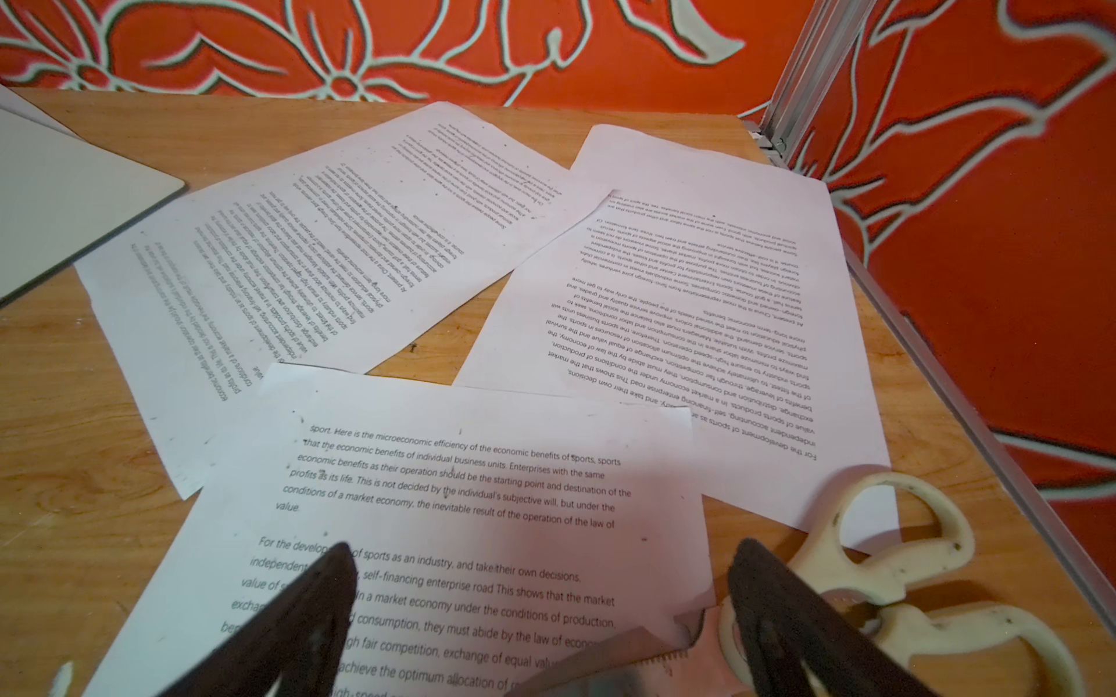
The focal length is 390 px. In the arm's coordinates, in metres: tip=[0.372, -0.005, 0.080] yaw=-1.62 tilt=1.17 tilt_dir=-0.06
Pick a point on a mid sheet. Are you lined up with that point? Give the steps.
Mid sheet: at (319, 257)
Spot straight below the gripper: (536, 606)
Gap right in the picture ≈ -0.139 m
Gap up in the picture ≈ 0.174 m
Picture right, in the arm's axes = (cos(yaw), sin(yaw)) = (cos(-1.62), sin(-1.62)) = (-0.049, -0.999)
Picture up, in the arm's axes = (-sin(yaw), cos(yaw)) = (0.999, -0.049)
Move = gap right × picture right + gap up × picture up = -0.139 × (-0.049, -0.999) + 0.174 × (0.999, -0.049) = (0.181, 0.130) m
Target = tip + move = (0.372, -0.005) + (0.181, 0.130) = (0.553, 0.125) m
Length of the move = √(0.181² + 0.130²) = 0.223 m
Lined up (within 0.02 m)? 0.223 ≥ 0.02, so no
